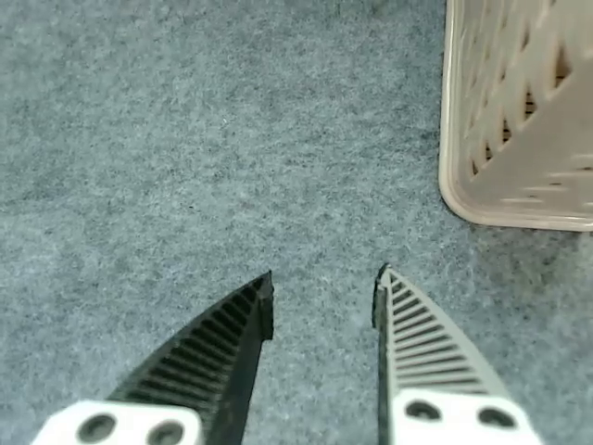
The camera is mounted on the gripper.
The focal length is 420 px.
* **sensor-to-surface at (515, 295) distance (cm):** 16.8
* **distance camera to the surface at (510, 193) (cm):** 14.1
* **the surface at (527, 246) distance from viewpoint (cm):** 17.1
* **the surface at (507, 352) vs the surface at (37, 295) nearer camera:** surface at (507, 352)
* **the surface at (121, 367) observed depth (cm):** 18.0
* **the surface at (485, 307) depth estimate (cm):** 16.8
